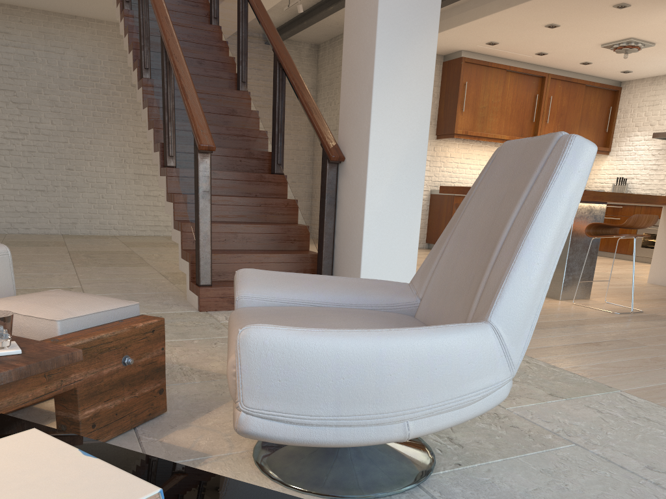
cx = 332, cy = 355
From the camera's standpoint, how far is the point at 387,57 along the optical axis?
3.47 m

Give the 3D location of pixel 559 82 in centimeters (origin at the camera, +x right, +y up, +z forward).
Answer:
(354, 428, 888)

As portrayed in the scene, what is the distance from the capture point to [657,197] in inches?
183

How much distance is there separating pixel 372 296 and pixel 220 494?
48.1 inches

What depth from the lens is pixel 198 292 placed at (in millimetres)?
3726

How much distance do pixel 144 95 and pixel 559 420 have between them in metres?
4.58

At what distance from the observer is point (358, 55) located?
3606 mm

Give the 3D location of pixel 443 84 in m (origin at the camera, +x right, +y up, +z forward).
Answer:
(1.64, 4.00, 8.39)

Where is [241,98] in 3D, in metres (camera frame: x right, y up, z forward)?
(-0.87, 2.45, 5.40)

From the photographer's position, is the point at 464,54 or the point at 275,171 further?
the point at 464,54

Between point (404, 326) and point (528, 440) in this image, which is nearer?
point (404, 326)

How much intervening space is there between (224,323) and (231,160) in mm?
1977

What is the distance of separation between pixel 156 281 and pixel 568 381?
3.45 metres

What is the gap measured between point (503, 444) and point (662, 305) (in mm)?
3889

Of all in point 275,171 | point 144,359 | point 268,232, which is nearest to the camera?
point 144,359

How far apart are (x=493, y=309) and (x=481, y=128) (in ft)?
26.2

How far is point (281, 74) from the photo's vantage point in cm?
458

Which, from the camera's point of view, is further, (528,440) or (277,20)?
(277,20)

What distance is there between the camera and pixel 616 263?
8.41 metres

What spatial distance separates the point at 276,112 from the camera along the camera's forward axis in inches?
184

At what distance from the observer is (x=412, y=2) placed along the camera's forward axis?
11.3 ft

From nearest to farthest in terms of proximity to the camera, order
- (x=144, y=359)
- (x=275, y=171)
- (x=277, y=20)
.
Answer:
1. (x=144, y=359)
2. (x=275, y=171)
3. (x=277, y=20)

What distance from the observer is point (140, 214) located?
855cm
